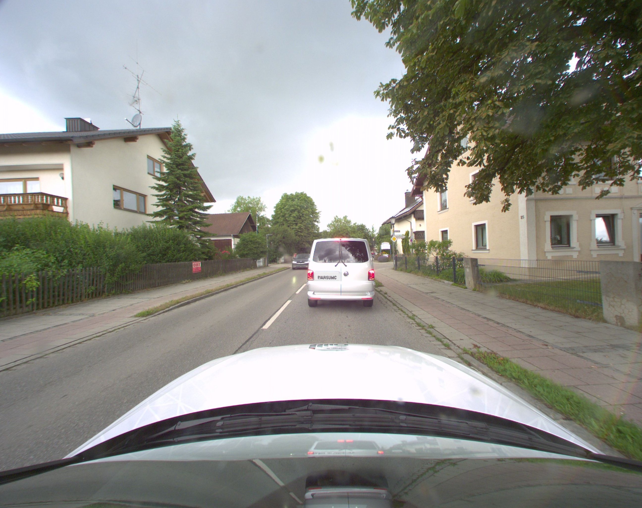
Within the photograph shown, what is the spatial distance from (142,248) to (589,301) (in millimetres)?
16500

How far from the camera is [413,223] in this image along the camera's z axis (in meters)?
36.4

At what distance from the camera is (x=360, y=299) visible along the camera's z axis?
6.23m

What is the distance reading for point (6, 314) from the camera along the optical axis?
5.71 metres

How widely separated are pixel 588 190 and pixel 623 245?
2775mm

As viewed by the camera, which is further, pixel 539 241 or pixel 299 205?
pixel 299 205

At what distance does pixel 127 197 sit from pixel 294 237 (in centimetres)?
2851

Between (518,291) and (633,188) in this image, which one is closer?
(518,291)

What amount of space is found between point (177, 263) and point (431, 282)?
40.8 feet

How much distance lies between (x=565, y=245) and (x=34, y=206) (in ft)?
76.2

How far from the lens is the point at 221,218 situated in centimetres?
4227

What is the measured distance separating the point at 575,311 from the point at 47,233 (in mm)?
15493

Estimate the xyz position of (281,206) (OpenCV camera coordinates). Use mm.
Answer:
(-8920, -9359, 49364)

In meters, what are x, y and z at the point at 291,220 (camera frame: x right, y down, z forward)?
(-6.69, -6.16, 47.43)

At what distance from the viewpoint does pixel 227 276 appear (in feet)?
52.9

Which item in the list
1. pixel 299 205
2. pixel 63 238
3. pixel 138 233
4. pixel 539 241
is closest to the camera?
pixel 63 238

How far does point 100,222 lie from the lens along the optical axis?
12828mm

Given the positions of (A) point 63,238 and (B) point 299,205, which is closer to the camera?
(A) point 63,238

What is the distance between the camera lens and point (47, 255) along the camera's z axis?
308 inches

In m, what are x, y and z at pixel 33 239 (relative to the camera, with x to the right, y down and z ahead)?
(-10.18, -0.44, 8.36)

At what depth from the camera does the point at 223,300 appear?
813 centimetres

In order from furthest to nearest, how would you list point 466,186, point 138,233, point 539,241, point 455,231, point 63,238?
point 455,231, point 138,233, point 539,241, point 63,238, point 466,186

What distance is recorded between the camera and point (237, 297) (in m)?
8.75
